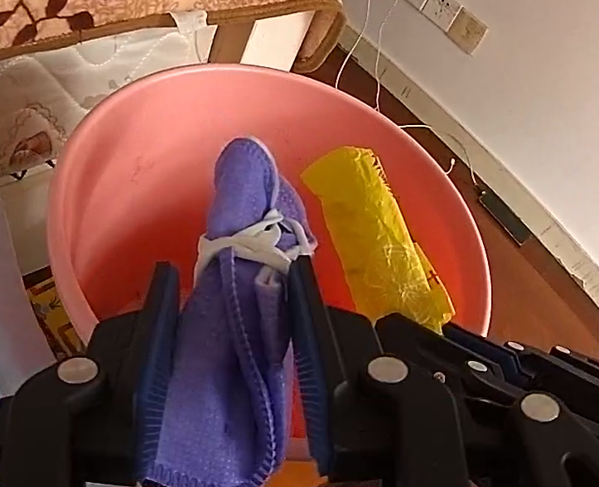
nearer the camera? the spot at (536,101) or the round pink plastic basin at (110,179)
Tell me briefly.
Should be the round pink plastic basin at (110,179).
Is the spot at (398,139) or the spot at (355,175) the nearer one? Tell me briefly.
It's the spot at (355,175).
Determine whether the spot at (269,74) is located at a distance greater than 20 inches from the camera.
no
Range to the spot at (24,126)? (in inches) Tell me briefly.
I'd estimate 15.1 inches.
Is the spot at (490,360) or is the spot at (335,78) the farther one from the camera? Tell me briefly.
The spot at (335,78) is more distant.
